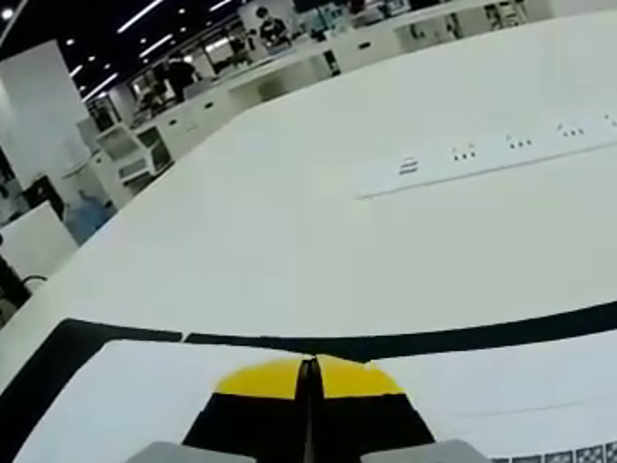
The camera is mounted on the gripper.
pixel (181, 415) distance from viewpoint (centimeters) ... 13.0
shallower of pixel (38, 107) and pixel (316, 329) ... pixel (316, 329)
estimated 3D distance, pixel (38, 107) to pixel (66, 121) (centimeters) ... 43.1
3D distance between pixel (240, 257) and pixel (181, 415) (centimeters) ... 12.6
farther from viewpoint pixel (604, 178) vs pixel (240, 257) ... pixel (240, 257)
